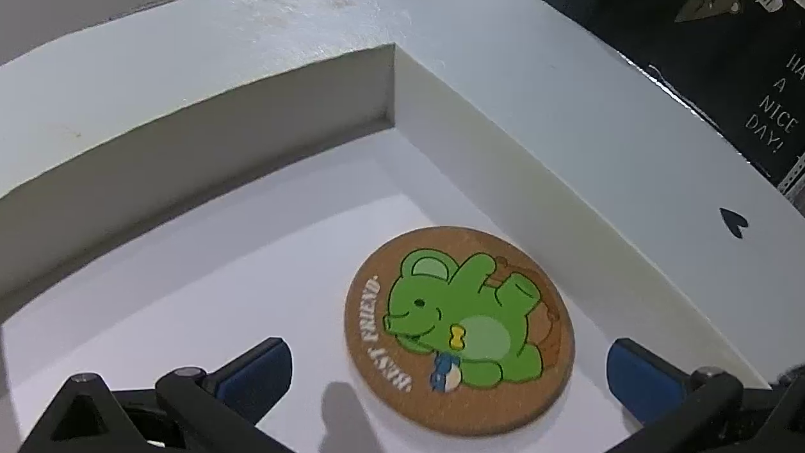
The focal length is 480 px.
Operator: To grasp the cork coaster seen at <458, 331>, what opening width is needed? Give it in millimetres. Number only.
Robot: 99
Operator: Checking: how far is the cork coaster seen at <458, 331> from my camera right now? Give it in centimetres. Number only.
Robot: 19.4
